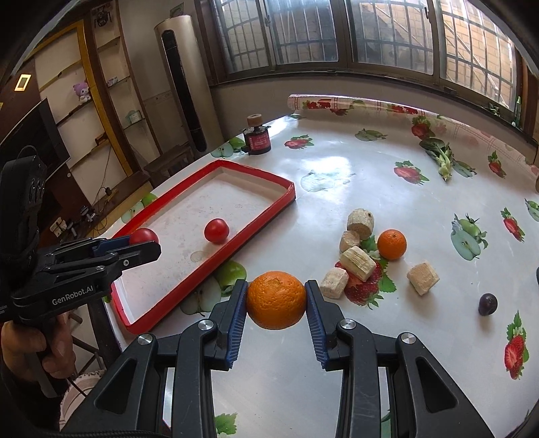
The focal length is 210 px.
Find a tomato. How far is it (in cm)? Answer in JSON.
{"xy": [216, 231], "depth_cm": 26.2}
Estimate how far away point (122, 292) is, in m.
0.237
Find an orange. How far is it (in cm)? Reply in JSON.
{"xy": [276, 295], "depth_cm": 10.2}
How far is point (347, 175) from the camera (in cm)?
34.6
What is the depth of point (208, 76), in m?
1.593
